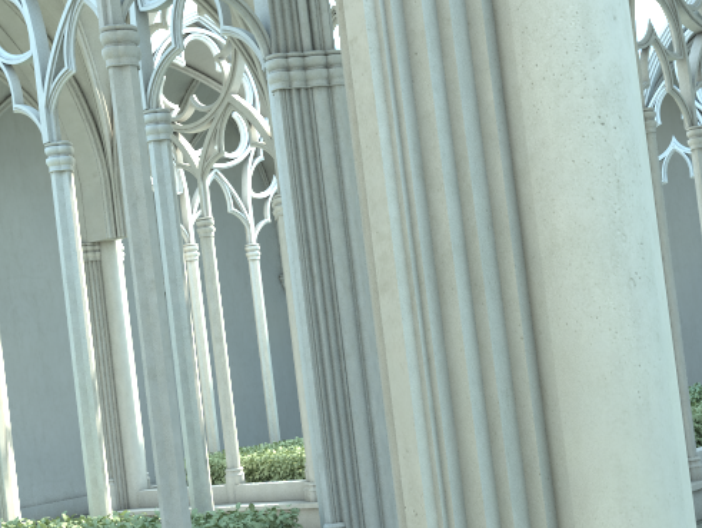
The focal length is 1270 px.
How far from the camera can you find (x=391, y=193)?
2.31 metres

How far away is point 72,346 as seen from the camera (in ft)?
35.9

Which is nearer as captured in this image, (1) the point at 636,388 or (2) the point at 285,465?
(1) the point at 636,388

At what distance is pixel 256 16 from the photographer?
895cm

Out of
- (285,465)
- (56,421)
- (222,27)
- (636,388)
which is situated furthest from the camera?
(56,421)

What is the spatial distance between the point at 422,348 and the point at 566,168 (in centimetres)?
42

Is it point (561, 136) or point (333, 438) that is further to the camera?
point (333, 438)

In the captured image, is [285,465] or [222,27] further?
[285,465]

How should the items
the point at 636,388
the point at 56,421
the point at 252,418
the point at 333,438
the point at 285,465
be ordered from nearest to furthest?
the point at 636,388 → the point at 333,438 → the point at 285,465 → the point at 56,421 → the point at 252,418

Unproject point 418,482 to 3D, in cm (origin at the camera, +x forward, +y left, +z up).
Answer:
(227, -12, -39)

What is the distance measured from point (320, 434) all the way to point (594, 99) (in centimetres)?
661

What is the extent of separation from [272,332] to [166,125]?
53.5ft

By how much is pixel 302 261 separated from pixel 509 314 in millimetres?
6538

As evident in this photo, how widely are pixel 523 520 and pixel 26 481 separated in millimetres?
20350

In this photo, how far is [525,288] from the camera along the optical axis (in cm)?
235

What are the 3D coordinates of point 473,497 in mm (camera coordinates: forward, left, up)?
(2278, -223, -423)

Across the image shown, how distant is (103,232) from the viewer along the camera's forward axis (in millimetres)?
17742

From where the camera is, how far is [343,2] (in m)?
2.37

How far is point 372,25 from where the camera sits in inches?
92.2

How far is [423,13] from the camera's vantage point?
2345mm

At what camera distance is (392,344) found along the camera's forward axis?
7.56 feet

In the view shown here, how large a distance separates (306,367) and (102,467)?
9.25 feet

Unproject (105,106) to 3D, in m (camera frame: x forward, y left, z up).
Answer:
(17.69, 3.31, 2.12)
